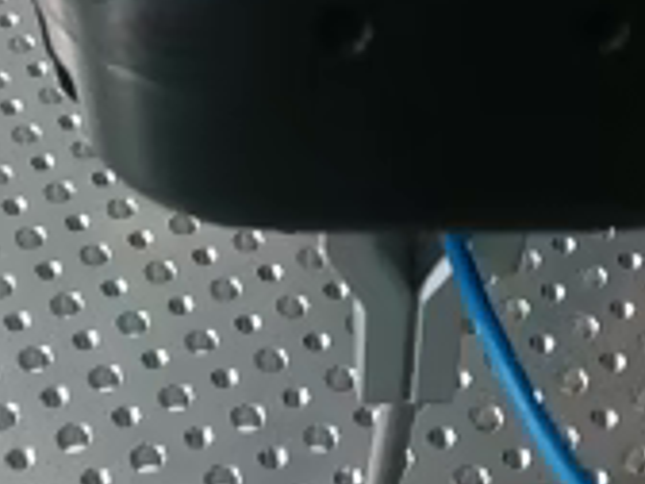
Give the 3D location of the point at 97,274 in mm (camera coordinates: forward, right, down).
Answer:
(333, -64, 9)

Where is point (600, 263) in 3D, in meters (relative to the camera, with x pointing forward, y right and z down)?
(0.347, 0.083, 0.006)

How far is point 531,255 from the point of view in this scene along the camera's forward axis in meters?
0.349

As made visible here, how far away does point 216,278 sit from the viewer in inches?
13.20

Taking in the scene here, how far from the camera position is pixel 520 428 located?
30.6cm

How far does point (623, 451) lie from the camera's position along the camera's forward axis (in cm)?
30.3

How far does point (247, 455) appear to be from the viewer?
29.5 centimetres

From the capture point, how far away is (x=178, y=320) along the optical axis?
1.061 feet

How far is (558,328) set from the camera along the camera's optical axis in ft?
1.081

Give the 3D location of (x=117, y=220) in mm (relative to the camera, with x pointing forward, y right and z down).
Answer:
(348, -61, -6)

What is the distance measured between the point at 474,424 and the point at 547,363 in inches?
1.15

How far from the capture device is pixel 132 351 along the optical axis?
316 mm

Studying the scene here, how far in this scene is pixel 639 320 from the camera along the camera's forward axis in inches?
13.10

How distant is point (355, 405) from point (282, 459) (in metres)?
0.025

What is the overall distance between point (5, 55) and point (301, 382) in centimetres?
16.4

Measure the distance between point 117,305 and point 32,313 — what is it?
0.023m
